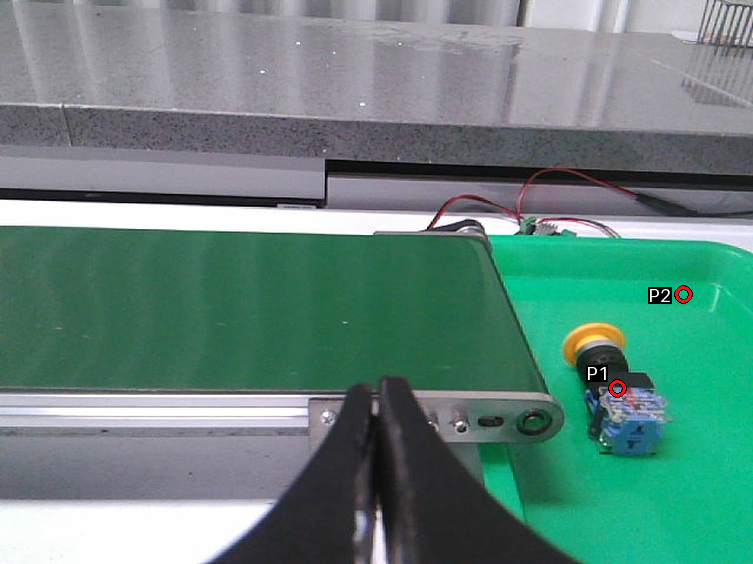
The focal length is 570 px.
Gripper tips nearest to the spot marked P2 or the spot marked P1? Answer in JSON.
{"answer": "spot marked P1"}

